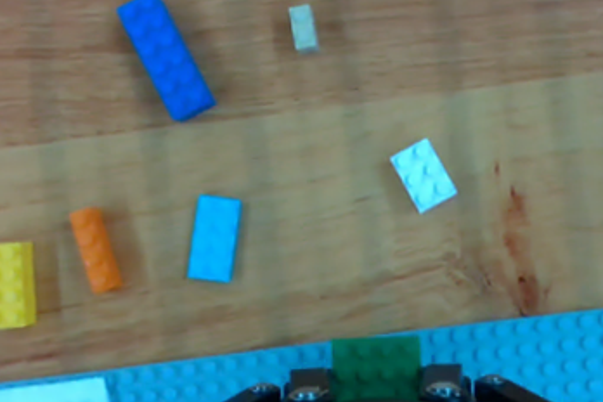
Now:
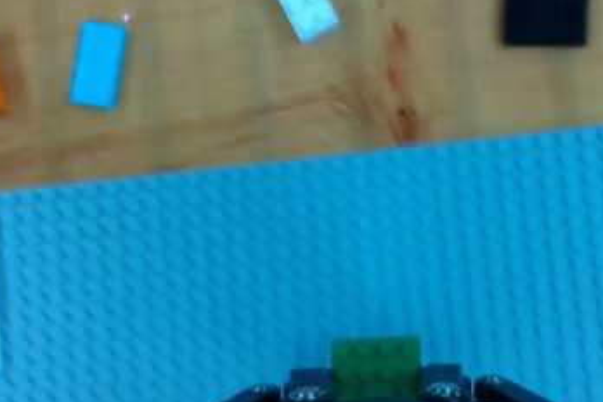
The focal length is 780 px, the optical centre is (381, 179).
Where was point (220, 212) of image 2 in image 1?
hidden
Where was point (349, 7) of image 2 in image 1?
[464, 174]
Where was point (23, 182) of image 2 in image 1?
[140, 358]
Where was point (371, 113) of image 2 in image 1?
[490, 282]
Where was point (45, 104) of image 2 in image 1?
[160, 278]
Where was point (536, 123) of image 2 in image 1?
out of view
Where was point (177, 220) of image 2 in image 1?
hidden
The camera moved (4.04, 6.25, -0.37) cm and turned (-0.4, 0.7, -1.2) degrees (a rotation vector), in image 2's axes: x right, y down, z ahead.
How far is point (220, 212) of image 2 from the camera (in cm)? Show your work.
In image 1: hidden, so can't triangulate
Estimated depth ~ 29.5 cm
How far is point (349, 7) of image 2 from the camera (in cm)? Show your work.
In image 1: (464, 174)
Lens distortion: small
With the camera's turn undone = (464, 174) rotated by (0.4, -0.7, 1.2) degrees = (455, 170)
Shift in y = 170 - 7 = 163 px
Pixels from centre = 170 - 179 = -9 px
Depth = (focal length * move down - pixels from centre * move ahead) / shift = (780 * 6.25 - (-9) * (-0.37)) / 163 = (4875 - 3.33) / 163 = 4871.67 / 163 = 29.9 cm
